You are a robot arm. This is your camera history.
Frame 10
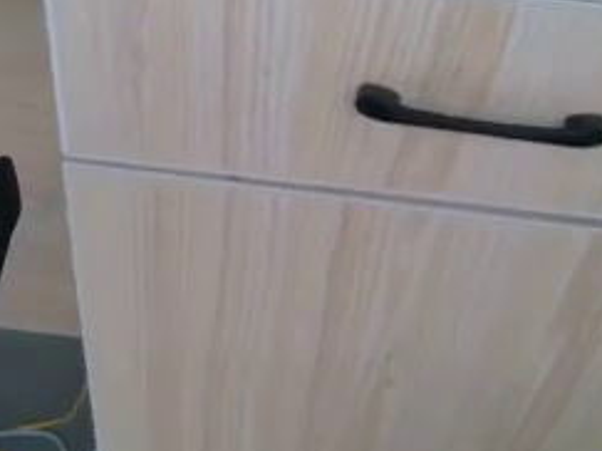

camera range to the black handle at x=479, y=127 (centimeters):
42.8
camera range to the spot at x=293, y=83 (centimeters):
44.0
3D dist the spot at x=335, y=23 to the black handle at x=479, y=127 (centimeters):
9.2
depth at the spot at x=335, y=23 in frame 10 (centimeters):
41.5
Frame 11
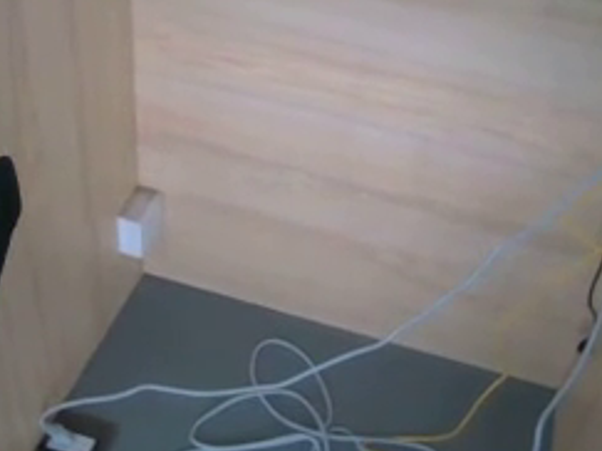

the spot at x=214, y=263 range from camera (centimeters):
138.6
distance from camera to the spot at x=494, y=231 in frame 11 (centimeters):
119.7
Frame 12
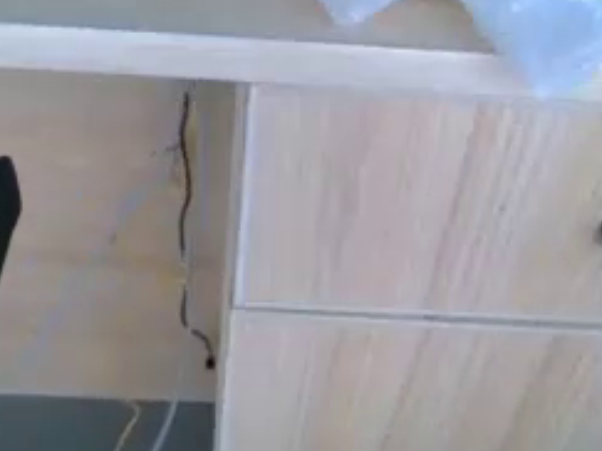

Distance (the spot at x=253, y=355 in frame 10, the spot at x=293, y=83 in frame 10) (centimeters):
23.5
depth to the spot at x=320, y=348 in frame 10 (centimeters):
58.6
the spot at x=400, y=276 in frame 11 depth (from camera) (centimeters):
130.2
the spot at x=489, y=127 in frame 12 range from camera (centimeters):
34.6
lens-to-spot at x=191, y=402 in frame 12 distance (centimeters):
127.0
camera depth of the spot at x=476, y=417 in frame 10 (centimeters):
62.8
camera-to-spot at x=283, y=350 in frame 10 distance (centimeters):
59.1
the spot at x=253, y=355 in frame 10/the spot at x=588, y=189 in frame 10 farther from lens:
spot at x=253, y=355 in frame 10
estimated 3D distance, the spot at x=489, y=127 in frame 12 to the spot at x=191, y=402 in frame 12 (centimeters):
100.6
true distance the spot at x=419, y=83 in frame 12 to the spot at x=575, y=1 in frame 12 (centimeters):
6.5
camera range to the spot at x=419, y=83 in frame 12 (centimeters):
32.3
